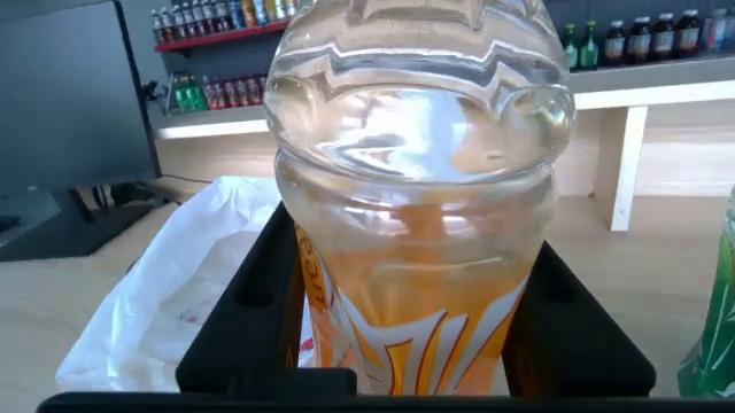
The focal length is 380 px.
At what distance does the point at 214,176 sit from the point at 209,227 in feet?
0.966

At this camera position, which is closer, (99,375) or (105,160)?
(99,375)

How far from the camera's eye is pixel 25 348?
0.464 m

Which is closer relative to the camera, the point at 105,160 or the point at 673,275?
the point at 673,275

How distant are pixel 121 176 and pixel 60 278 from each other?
0.623ft

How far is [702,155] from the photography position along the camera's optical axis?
0.492 metres

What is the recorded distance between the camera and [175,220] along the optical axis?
485 millimetres

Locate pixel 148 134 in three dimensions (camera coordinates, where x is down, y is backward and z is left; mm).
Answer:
(-125, -644, 373)

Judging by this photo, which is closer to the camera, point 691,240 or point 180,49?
point 691,240

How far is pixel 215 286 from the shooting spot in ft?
1.663

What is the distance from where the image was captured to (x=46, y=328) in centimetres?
49.3

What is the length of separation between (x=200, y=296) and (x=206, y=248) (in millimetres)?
80

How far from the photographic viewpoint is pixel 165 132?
68.2 cm

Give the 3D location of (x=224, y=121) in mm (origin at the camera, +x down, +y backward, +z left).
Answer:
(-152, -661, 248)

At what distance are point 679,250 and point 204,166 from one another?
31.55 inches

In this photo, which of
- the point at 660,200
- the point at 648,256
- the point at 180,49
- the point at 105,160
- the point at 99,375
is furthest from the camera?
the point at 180,49

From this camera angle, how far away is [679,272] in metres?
0.405

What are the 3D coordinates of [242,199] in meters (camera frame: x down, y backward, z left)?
(-0.012, -0.554, 0.181)

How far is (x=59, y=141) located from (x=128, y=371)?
523 mm

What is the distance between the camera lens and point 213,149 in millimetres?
770

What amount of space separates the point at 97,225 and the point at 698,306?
3.115 feet

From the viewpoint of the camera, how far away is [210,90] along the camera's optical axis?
6.923 ft

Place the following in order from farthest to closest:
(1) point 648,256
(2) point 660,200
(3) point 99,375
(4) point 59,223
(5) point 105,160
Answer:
1. (4) point 59,223
2. (5) point 105,160
3. (2) point 660,200
4. (1) point 648,256
5. (3) point 99,375
